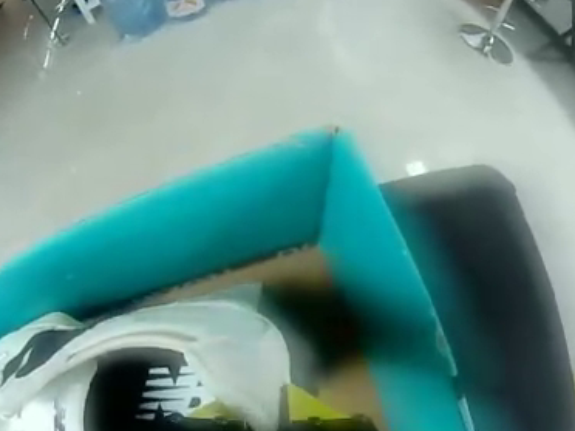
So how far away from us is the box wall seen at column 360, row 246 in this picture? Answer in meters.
Approx. 0.173m.

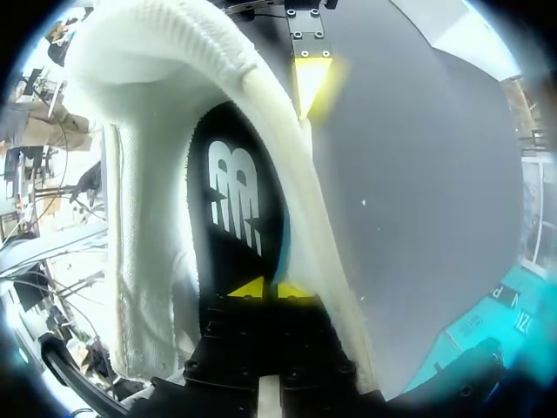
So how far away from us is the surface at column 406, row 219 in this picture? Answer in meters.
Approx. 0.115m.

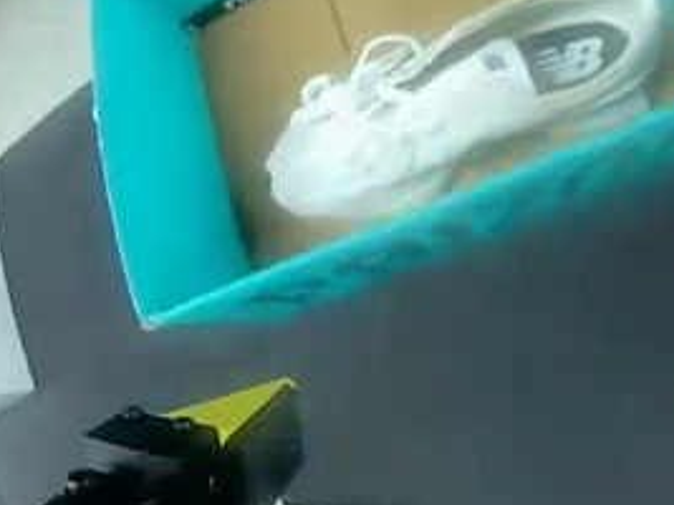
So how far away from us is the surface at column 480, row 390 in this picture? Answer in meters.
Approx. 0.374m.

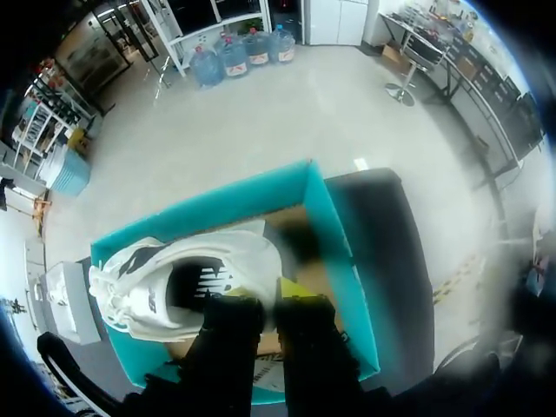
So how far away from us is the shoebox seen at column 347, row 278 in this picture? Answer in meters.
Approx. 0.197m.

